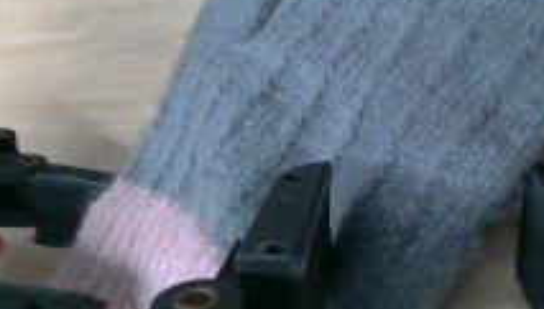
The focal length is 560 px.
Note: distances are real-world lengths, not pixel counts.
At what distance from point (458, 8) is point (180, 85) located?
0.246 ft

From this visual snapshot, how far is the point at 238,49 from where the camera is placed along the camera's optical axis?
0.457 ft

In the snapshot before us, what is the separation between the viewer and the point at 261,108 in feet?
0.404

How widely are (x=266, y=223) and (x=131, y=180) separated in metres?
0.080

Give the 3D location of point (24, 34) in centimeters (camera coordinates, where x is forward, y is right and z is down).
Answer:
(29.1, -11.6, -5.7)

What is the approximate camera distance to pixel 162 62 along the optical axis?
0.680ft

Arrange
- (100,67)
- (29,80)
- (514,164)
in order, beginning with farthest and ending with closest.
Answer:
1. (29,80)
2. (100,67)
3. (514,164)

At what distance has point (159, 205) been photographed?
13.6 cm

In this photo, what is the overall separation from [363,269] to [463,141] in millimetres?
32

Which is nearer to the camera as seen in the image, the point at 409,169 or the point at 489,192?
the point at 489,192

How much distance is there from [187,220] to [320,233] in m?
0.049

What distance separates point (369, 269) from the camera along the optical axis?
0.097m

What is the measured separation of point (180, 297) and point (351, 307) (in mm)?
37

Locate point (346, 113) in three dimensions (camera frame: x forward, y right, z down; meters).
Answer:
(0.107, 0.015, -0.008)

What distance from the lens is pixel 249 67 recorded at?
13.2cm

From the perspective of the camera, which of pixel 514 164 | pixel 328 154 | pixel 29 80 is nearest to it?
pixel 514 164

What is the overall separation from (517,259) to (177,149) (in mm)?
83

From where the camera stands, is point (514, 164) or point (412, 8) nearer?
point (514, 164)

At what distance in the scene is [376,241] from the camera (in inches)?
3.98

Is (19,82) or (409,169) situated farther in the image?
(19,82)

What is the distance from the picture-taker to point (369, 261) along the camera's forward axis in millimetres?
98

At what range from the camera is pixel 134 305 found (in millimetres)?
127

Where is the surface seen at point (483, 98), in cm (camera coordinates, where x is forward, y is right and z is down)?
(10.4, 4.1, -1.1)
